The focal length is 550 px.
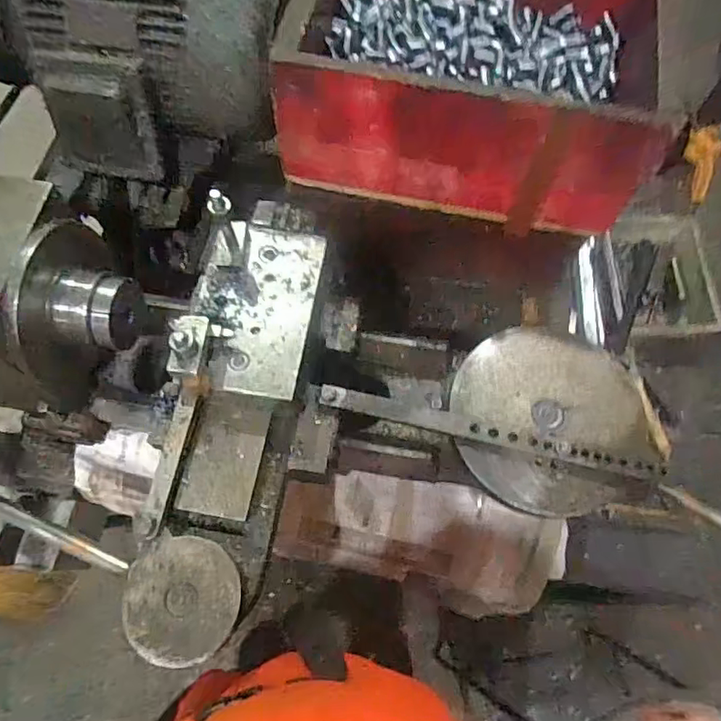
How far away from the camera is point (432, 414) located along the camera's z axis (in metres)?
0.53

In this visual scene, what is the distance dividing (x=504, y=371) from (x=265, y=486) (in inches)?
10.33

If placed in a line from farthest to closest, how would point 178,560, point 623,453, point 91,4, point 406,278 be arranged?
point 406,278, point 91,4, point 623,453, point 178,560

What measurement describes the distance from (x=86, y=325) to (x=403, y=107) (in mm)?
368

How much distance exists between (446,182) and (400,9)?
0.17 m

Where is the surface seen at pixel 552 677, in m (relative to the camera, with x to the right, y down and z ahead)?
(0.410, 0.678, 1.175)

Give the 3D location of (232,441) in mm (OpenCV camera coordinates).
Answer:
(-121, 77, 519)

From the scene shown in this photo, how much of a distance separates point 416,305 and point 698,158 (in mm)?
428

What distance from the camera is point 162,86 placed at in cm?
61.3

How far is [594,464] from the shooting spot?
520mm

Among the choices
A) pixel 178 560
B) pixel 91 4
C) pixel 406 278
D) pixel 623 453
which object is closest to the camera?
pixel 178 560

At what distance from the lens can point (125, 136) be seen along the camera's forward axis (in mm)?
629

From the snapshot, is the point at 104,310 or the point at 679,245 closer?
the point at 104,310

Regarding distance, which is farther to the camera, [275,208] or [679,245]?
[679,245]

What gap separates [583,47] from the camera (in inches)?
23.64

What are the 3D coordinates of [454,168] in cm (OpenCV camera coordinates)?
(9.8, -20.0, 58.9)

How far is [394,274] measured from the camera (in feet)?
2.51

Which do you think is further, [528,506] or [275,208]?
[275,208]

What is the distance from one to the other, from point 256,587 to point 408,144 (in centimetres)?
46.1

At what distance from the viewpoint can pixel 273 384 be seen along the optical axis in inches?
19.96

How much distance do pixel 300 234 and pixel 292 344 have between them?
126mm

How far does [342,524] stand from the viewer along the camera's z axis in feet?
2.06

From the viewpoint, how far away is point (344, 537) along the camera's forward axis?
63.3cm
